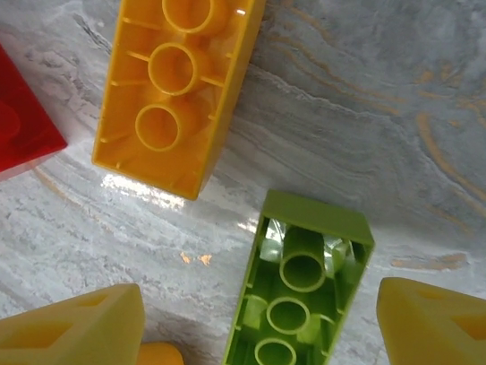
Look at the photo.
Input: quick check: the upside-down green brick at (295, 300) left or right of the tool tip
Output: right
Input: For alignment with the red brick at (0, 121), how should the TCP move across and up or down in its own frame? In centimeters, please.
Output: left 7.6 / up 4.0
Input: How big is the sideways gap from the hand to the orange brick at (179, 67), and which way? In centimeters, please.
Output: left 2.1
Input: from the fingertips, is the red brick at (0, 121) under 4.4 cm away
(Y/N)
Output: N
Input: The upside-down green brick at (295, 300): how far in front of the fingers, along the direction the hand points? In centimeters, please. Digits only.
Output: 0.7
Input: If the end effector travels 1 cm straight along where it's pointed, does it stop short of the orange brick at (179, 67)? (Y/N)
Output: Y
